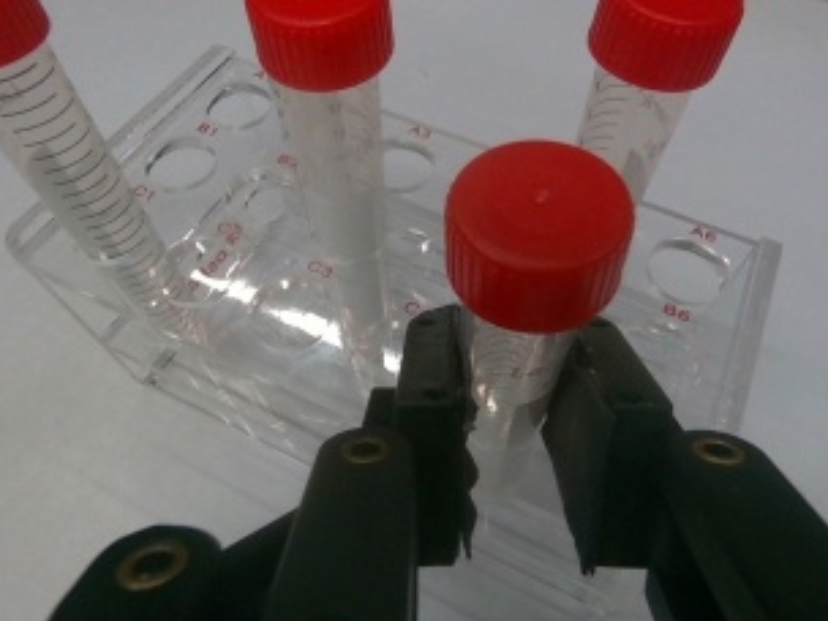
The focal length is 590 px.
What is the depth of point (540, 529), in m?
0.169
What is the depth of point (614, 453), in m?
0.073
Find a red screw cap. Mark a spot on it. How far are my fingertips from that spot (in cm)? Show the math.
Where the fingertips would meet: at (495, 360), depth ≈ 11.2 cm
Red screw cap: at (540, 205), depth ≈ 5.1 cm
Ahead = object depth - fingertip depth = 5.1 - 11.2 = -6.1 cm
Right of the fingertips ≈ -0.1 cm
Down from the fingertips ≈ -1.7 cm
Total distance = √(ahead² + right² + down²) = √((-6.1)² + (-0.1)² + (-1.7)²) = 6.3 cm
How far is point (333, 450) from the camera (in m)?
0.072
